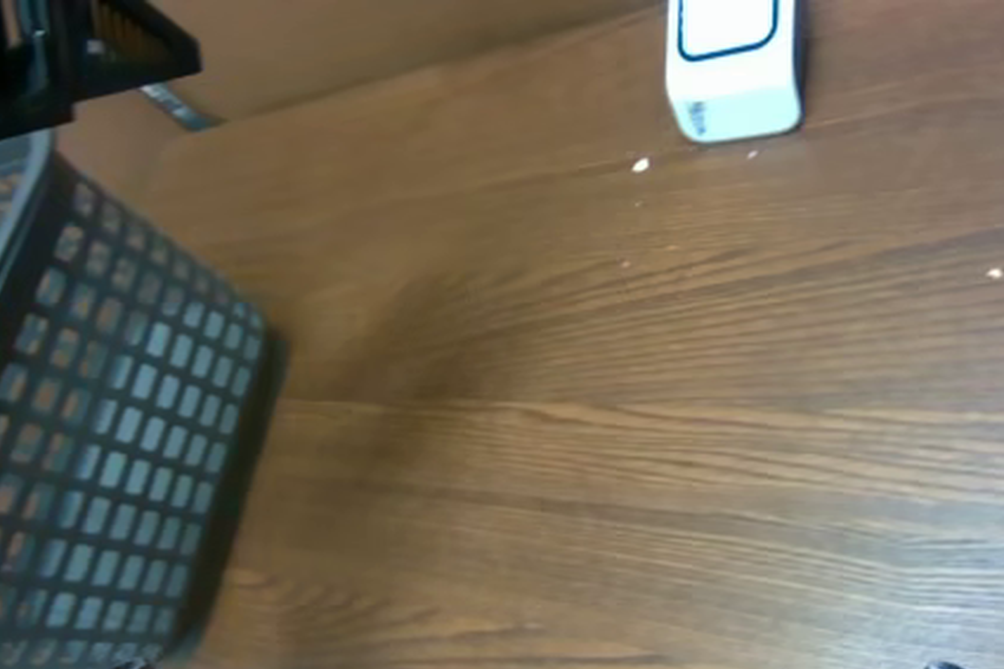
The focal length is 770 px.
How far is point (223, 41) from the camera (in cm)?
87.3
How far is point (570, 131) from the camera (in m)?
0.669
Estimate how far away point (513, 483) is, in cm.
57.5
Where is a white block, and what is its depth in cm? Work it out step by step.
Pixel: (721, 107)
Endpoints: (667, 72), (802, 72)
Apparent span = 802 - 667 = 135 px
Physical span ≈ 9.3 cm
Distance from the camera = focal length · physical span / apparent span = 770 · 9.3 / 135 = 53.0 cm
